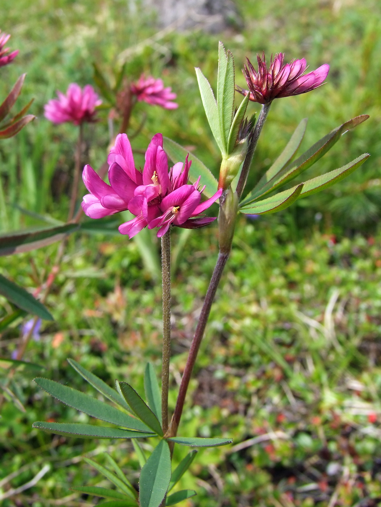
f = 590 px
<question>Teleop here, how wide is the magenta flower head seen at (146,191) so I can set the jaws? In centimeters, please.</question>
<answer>3.3 centimeters</answer>
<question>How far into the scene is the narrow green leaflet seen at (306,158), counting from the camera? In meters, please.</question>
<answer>0.164 meters</answer>
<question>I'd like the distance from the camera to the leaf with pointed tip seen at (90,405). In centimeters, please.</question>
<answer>16.1 centimeters</answer>
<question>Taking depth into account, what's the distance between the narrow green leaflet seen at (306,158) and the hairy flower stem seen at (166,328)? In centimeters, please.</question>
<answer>6.1 centimeters</answer>
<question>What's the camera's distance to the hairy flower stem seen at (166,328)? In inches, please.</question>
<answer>6.0 inches</answer>
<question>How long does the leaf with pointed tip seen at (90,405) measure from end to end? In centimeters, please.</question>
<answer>3.4 centimeters</answer>
